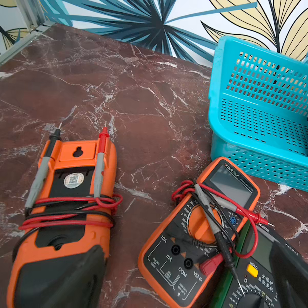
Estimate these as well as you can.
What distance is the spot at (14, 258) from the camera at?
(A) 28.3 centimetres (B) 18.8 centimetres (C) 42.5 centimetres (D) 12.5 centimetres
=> B
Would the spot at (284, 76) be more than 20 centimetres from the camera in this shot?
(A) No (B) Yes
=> B
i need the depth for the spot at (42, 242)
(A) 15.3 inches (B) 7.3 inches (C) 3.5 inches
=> B
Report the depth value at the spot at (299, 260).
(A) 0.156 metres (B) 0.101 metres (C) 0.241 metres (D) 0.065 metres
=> D
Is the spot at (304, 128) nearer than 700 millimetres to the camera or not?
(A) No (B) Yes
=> B
